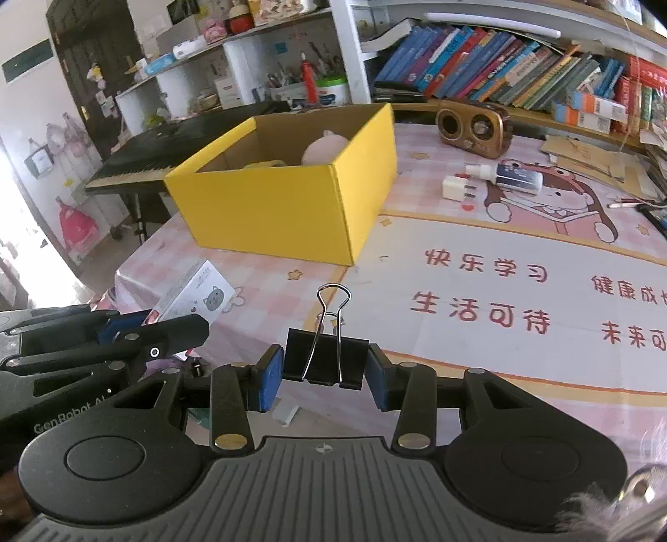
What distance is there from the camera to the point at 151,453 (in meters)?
0.048

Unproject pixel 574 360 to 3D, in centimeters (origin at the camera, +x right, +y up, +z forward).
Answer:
(21.4, -7.1, 19.3)

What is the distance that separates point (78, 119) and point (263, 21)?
7.130 ft

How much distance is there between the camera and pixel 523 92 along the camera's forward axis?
1.654 ft

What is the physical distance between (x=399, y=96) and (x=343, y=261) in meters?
0.537

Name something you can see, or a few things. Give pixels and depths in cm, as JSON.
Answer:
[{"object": "white box", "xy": [196, 294], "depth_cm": 16.8}, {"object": "black binder clip", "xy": [326, 359], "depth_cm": 12.9}]

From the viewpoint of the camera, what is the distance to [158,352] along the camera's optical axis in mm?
135

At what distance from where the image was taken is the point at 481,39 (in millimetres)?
469

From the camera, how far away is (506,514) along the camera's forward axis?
33 mm

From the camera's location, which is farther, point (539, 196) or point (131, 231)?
point (131, 231)

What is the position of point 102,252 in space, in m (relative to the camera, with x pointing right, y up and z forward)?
(-1.839, 0.206, 2.137)

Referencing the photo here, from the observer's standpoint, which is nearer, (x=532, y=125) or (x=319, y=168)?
(x=319, y=168)

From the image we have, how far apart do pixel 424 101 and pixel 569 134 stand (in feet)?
1.150

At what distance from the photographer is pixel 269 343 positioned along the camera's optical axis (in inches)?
11.10

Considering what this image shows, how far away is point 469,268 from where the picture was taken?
0.966 ft

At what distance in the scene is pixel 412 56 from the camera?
579mm

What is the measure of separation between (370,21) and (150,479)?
998mm

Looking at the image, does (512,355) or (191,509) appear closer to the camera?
(191,509)
